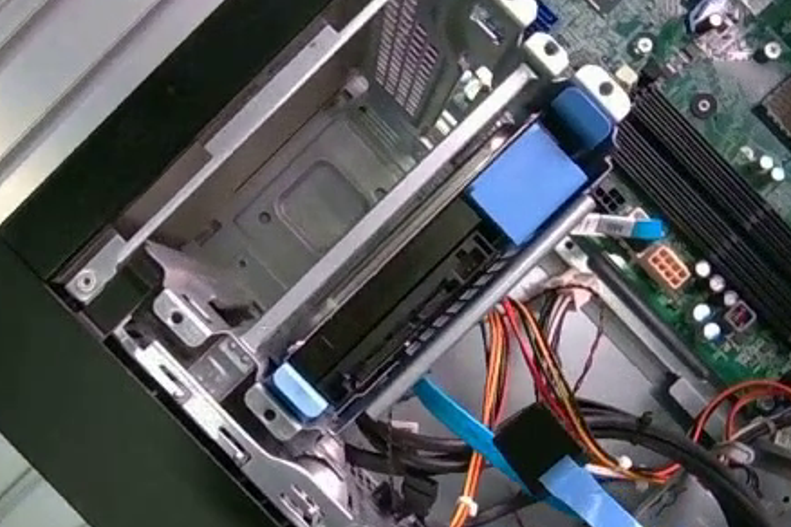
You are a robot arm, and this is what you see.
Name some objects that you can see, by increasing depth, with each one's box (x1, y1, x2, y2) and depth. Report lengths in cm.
1. black cable: [358, 415, 471, 458], 28.6 cm
2. black cable: [345, 444, 468, 476], 28.9 cm

